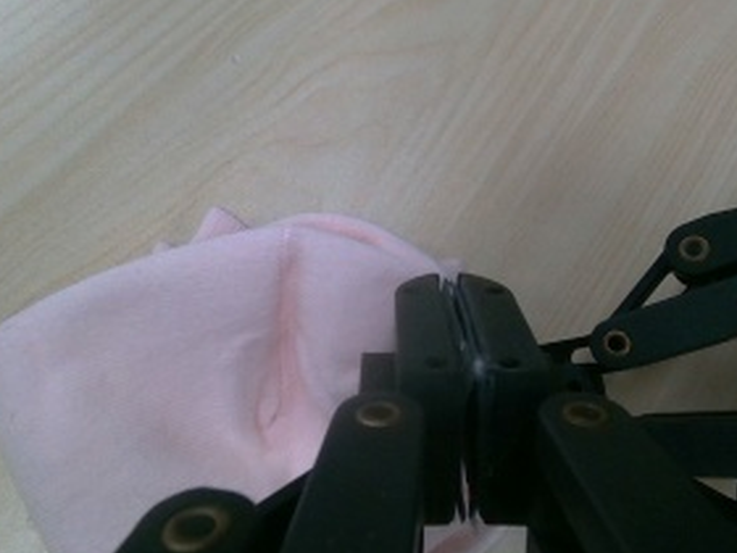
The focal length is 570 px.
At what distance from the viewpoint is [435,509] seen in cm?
7.8

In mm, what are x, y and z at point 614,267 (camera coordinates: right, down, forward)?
(72, -3, 164)

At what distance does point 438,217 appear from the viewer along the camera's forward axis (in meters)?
0.162

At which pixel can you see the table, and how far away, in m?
[230,101], 0.165 m

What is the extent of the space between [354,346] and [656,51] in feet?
0.497

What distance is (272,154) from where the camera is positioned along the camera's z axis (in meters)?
0.162

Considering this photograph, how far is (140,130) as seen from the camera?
0.523ft

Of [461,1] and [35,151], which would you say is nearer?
[35,151]

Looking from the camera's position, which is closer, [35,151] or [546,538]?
[546,538]

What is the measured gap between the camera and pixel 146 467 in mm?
114

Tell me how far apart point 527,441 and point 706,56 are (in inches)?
7.11

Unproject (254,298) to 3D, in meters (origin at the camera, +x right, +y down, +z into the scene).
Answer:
(-0.025, 0.005, 0.128)

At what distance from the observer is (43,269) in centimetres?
14.5

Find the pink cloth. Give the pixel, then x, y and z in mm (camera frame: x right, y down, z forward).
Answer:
(177,393), at (-40, 25, 121)

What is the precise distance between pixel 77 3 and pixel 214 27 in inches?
1.53

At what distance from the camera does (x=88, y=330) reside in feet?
0.382

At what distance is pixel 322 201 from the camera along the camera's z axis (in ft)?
0.523

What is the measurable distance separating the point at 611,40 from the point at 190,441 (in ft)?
0.586
